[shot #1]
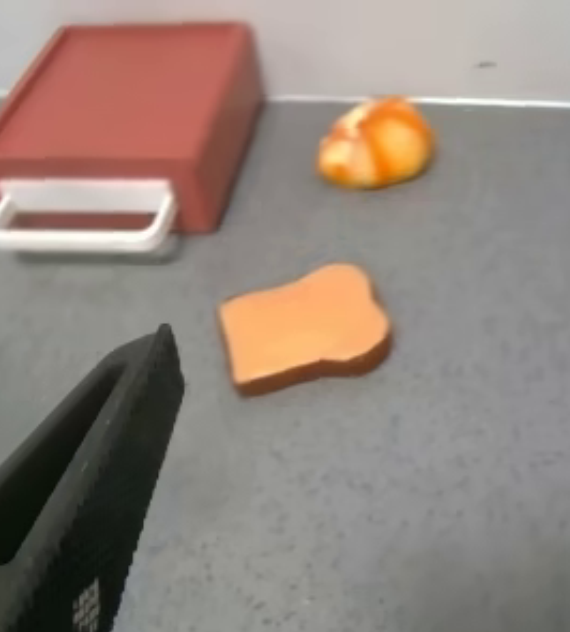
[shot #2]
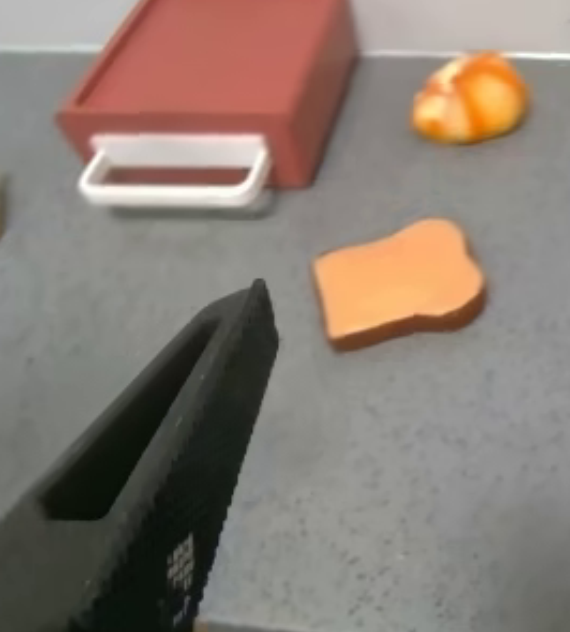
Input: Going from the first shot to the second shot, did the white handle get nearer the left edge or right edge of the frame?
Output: right edge
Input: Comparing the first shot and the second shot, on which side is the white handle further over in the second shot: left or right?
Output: right
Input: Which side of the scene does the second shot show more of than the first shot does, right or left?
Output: left
